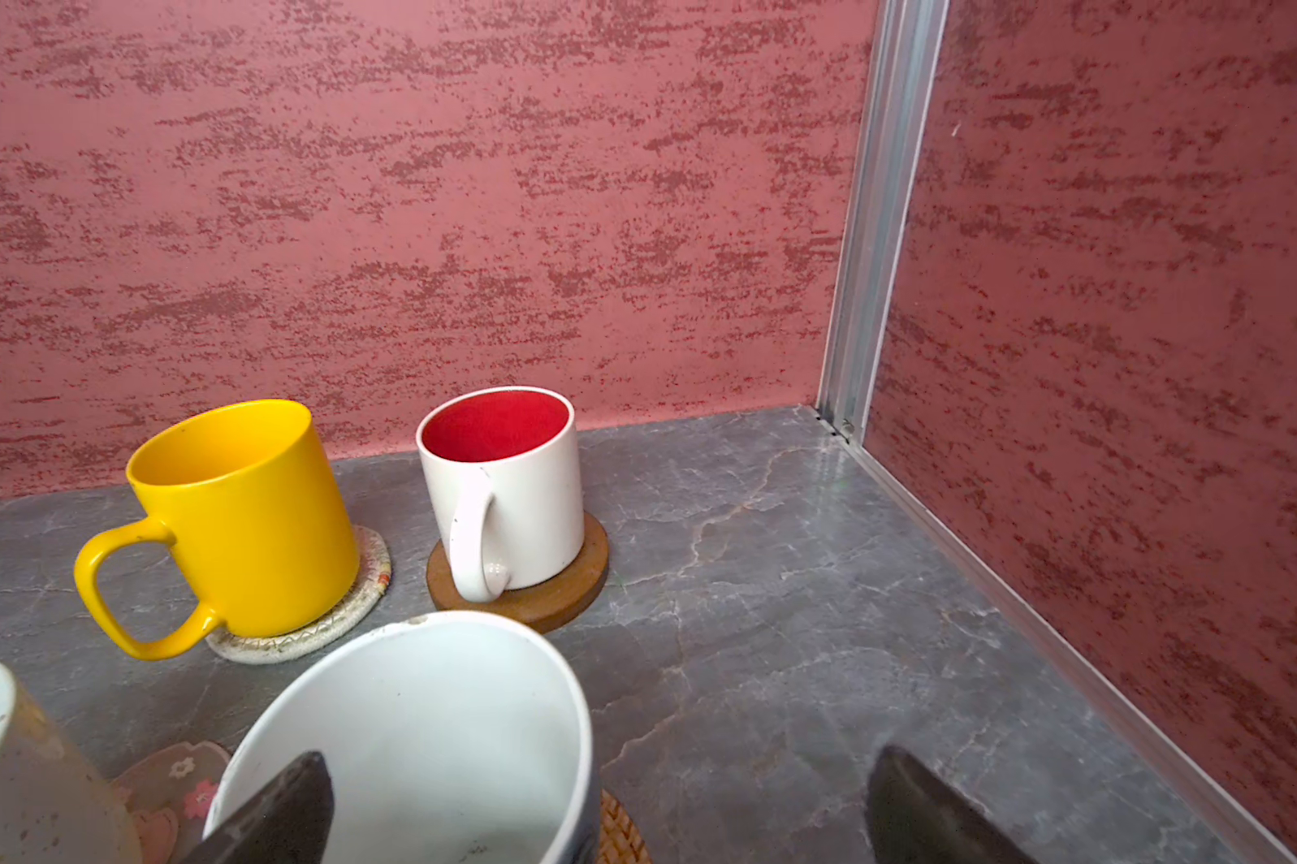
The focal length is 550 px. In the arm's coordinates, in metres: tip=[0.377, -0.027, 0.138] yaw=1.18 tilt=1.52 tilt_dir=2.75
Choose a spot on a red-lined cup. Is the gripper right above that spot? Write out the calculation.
Red-lined cup: pixel (499, 438)
Where the gripper would land: (593, 854)
Offset right in the picture: about -0.054 m
Offset up in the picture: about 0.242 m
Picture right, in the arm's axes = (cos(yaw), sin(yaw)) = (cos(1.18), sin(1.18)) = (0.381, 0.925)
Picture up, in the arm's axes = (-sin(yaw), cos(yaw)) = (-0.925, 0.381)
Move = offset right * picture right + offset up * picture up = -0.054 * (0.381, 0.925) + 0.242 * (-0.925, 0.381) = (-0.244, 0.042) m
Target = tip + move = (0.377, -0.027) + (-0.244, 0.042) = (0.133, 0.015) m
Length of the move = sqrt((-0.244)^2 + 0.042^2) = 0.248 m
Lined up (within 0.02 m)? 0.248 >= 0.02, so no
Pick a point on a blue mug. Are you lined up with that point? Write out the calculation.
Blue mug: pixel (440, 712)
Where the gripper would land: (593, 854)
Offset right in the picture: about -0.046 m
Offset up in the picture: about 0.052 m
Picture right, in the arm's axes = (cos(yaw), sin(yaw)) = (cos(1.18), sin(1.18)) = (0.381, 0.925)
Picture up, in the arm's axes = (-sin(yaw), cos(yaw)) = (-0.925, 0.381)
Move = offset right * picture right + offset up * picture up = -0.046 * (0.381, 0.925) + 0.052 * (-0.925, 0.381) = (-0.066, -0.023) m
Target = tip + move = (0.377, -0.027) + (-0.066, -0.023) = (0.311, -0.050) m
Length of the move = sqrt((-0.066)^2 + (-0.023)^2) = 0.070 m
Lined up (within 0.02 m)? 0.070 >= 0.02, so no
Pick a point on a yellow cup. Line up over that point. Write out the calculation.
Yellow cup: pixel (229, 478)
Where the gripper would land: (593, 854)
Offset right in the picture: about -0.157 m
Offset up in the picture: about 0.153 m
Picture right, in the arm's axes = (cos(yaw), sin(yaw)) = (cos(1.18), sin(1.18)) = (0.381, 0.925)
Picture up, in the arm's axes = (-sin(yaw), cos(yaw)) = (-0.925, 0.381)
Move = offset right * picture right + offset up * picture up = -0.157 * (0.381, 0.925) + 0.153 * (-0.925, 0.381) = (-0.201, -0.087) m
Target = tip + move = (0.377, -0.027) + (-0.201, -0.087) = (0.176, -0.114) m
Length of the move = sqrt((-0.201)^2 + (-0.087)^2) = 0.219 m
Lined up before moving (within 0.02 m)? 0.219 >= 0.02, so no
